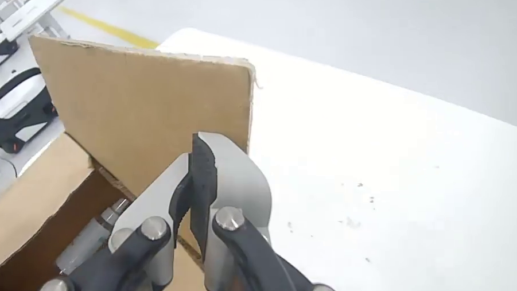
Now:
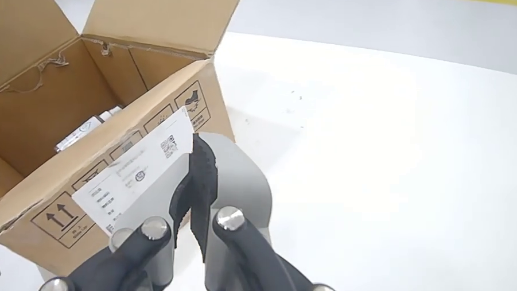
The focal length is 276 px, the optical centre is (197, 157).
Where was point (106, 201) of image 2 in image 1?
out of view
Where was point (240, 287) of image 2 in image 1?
on the gripper
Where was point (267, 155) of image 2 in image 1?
out of view
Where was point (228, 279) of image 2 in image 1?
on the gripper
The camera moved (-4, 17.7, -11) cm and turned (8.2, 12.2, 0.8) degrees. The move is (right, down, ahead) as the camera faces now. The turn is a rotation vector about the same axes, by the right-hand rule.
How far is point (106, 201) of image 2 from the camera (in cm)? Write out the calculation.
Match in image 1: out of view, so can't triangulate
Depth ≈ 23.7 cm
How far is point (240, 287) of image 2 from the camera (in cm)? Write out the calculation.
Match in image 1: it moves with the camera, so can't triangulate
Depth ≈ 7.9 cm
